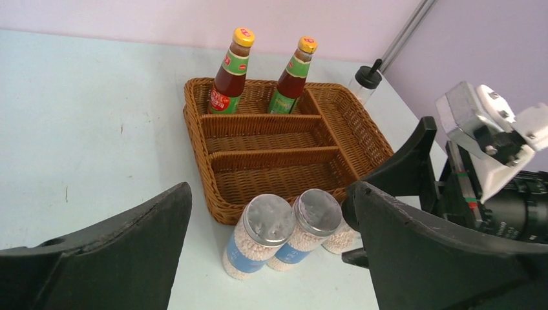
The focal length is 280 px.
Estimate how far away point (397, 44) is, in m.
0.914
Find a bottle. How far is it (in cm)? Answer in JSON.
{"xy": [227, 90], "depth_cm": 47.7}
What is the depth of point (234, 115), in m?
0.504
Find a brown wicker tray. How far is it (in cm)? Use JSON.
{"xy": [280, 154], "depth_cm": 49.1}
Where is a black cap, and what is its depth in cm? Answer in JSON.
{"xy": [368, 77], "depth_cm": 66.4}
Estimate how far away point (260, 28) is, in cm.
71.9
